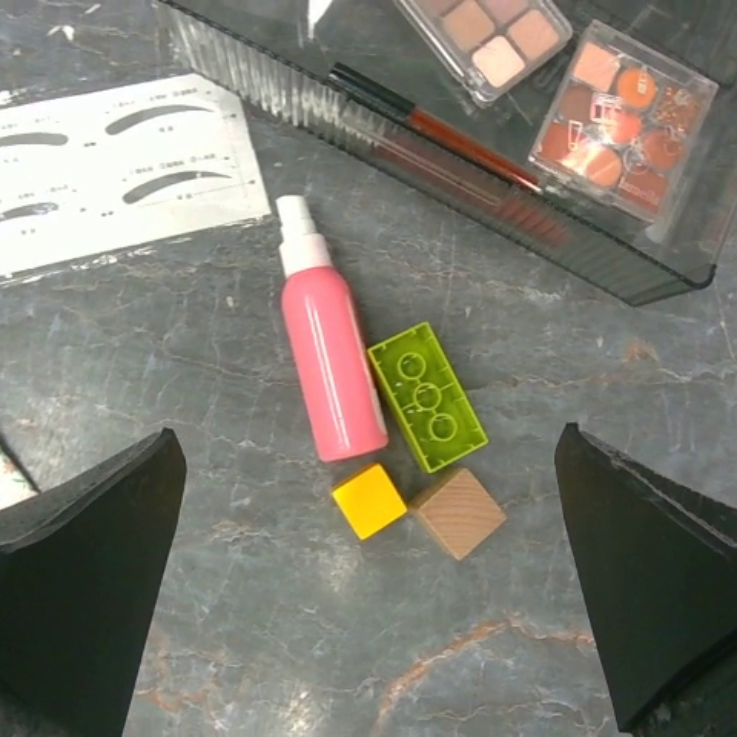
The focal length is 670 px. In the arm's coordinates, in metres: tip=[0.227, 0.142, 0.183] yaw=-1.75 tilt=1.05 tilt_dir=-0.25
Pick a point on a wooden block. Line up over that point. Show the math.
Wooden block: at (458, 513)
Going straight down, the gripper lands at: (330, 459)
Offset right in the picture ≈ 0.056 m
Offset up in the picture ≈ -0.023 m
Picture right, in the arm's axes = (cos(yaw), sin(yaw)) = (cos(-1.75), sin(-1.75)) = (-0.178, -0.984)
Picture up, in the arm's axes = (-sin(yaw), cos(yaw)) = (0.984, -0.178)
Move = offset right · picture right + offset up · picture up = 0.056 · (-0.178, -0.984) + (-0.023) · (0.984, -0.178) = (-0.033, -0.051) m
New position = tip + move = (0.227, 0.142) + (-0.033, -0.051) = (0.194, 0.091) m
Distance to move = √((-0.033)² + (-0.051)²) = 0.061 m
Lined up to begin with (within 0.02 m)? 0.061 ≥ 0.02, so no
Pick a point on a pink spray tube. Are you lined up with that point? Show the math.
Pink spray tube: at (349, 433)
Going straight down, the gripper lands at: (330, 459)
Offset right in the picture ≈ 0.007 m
Offset up in the picture ≈ 0.011 m
Picture right, in the arm's axes = (cos(yaw), sin(yaw)) = (cos(-1.75), sin(-1.75)) = (-0.178, -0.984)
Picture up, in the arm's axes = (-sin(yaw), cos(yaw)) = (0.984, -0.178)
Move = offset right · picture right + offset up · picture up = 0.007 · (-0.178, -0.984) + 0.011 · (0.984, -0.178) = (0.010, -0.009) m
New position = tip + move = (0.227, 0.142) + (0.010, -0.009) = (0.237, 0.133) m
Distance to move = √(0.010² + (-0.009)²) = 0.013 m
Lined up (within 0.02 m)? 0.013 < 0.02, so yes
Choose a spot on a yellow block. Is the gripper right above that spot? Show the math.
Yellow block: at (372, 505)
Going straight down, the gripper lands at: (330, 459)
Offset right in the picture ≈ 0.018 m
Offset up in the picture ≈ -0.020 m
Picture right, in the arm's axes = (cos(yaw), sin(yaw)) = (cos(-1.75), sin(-1.75)) = (-0.178, -0.984)
Picture up, in the arm's axes = (-sin(yaw), cos(yaw)) = (0.984, -0.178)
Move = offset right · picture right + offset up · picture up = 0.018 · (-0.178, -0.984) + (-0.020) · (0.984, -0.178) = (-0.023, -0.014) m
New position = tip + move = (0.227, 0.142) + (-0.023, -0.014) = (0.204, 0.128) m
Distance to move = √((-0.023)² + (-0.014)²) = 0.027 m
Lined up (within 0.02 m)? 0.027 ≥ 0.02, so no
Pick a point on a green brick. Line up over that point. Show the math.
Green brick: at (426, 398)
Going straight down, the gripper lands at: (330, 459)
Offset right in the picture ≈ 0.045 m
Offset up in the picture ≈ 0.030 m
Picture right, in the arm's axes = (cos(yaw), sin(yaw)) = (cos(-1.75), sin(-1.75)) = (-0.178, -0.984)
Picture up, in the arm's axes = (-sin(yaw), cos(yaw)) = (0.984, -0.178)
Move = offset right · picture right + offset up · picture up = 0.045 · (-0.178, -0.984) + 0.030 · (0.984, -0.178) = (0.022, -0.050) m
New position = tip + move = (0.227, 0.142) + (0.022, -0.050) = (0.249, 0.092) m
Distance to move = √(0.022² + (-0.050)²) = 0.055 m
Lined up to begin with (within 0.02 m)? 0.055 ≥ 0.02, so no
